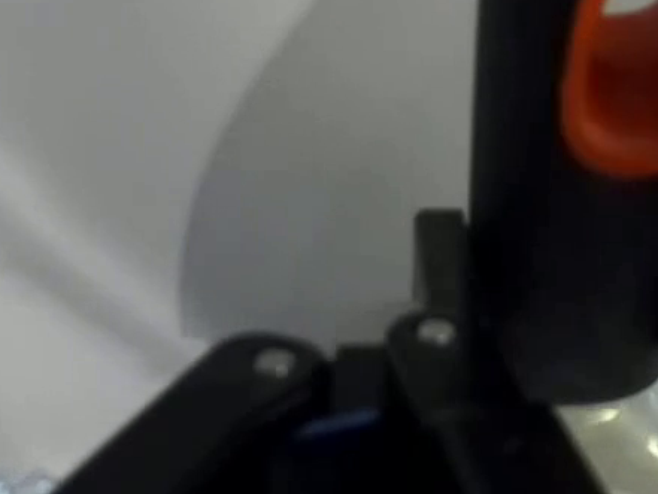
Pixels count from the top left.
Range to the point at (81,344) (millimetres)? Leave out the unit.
296
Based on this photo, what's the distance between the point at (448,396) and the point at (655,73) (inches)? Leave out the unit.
2.0
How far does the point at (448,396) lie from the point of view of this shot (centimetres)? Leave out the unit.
11.3
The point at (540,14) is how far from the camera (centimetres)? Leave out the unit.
11.9
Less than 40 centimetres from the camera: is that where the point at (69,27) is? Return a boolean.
True
